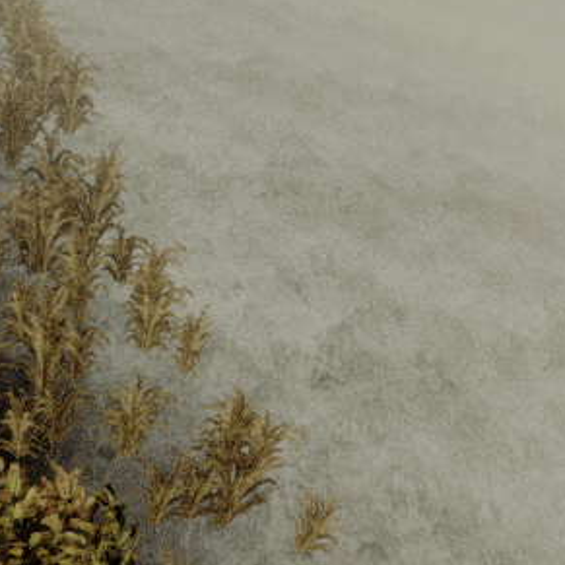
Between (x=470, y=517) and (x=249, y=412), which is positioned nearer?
(x=249, y=412)

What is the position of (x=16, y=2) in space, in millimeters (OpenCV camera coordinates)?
(-5597, -6016, 14001)

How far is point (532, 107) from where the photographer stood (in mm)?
21878

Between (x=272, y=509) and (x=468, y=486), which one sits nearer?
(x=272, y=509)

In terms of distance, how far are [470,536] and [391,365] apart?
3225mm

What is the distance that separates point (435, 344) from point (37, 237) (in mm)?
7266

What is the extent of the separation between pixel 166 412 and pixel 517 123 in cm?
1639

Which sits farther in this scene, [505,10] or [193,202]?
[505,10]

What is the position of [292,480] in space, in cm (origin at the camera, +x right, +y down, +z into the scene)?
(19, 290, 925)

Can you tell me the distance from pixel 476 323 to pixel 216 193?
621cm

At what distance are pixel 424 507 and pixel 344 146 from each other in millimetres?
9910

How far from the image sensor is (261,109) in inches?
653

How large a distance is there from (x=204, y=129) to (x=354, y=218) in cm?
430

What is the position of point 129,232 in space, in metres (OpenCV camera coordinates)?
(-2.82, -0.97, 12.18)

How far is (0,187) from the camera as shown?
1213 cm

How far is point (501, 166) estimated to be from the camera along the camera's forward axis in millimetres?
17825

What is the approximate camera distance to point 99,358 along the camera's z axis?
10.00 metres

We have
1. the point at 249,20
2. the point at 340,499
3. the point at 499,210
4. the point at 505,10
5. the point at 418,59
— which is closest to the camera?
the point at 340,499

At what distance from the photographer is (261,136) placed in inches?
616

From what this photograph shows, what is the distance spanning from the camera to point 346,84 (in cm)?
1903

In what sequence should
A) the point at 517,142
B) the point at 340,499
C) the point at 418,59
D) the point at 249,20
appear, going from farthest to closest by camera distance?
the point at 418,59, the point at 249,20, the point at 517,142, the point at 340,499

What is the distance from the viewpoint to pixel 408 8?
2635 centimetres

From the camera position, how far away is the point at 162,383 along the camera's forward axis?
9.94 m
